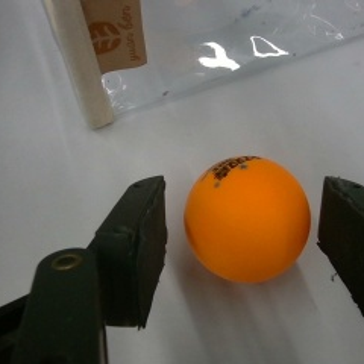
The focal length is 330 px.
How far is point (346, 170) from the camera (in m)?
0.14
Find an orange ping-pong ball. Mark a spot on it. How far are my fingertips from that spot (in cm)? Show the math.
Where the fingertips would meet: pixel (242, 206), depth ≈ 11.2 cm
Orange ping-pong ball: pixel (248, 219), depth ≈ 8.9 cm
Forward = object depth − fingertip depth = 8.9 − 11.2 = -2.3 cm
Right of the fingertips ≈ 0.0 cm
Down from the fingertips ≈ 0.2 cm
Straight-line distance = √(forward² + right² + down²) = √((-2.3)² + 0.0² + 0.2²) = 2.3 cm
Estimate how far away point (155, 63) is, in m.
0.15
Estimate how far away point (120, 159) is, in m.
0.14
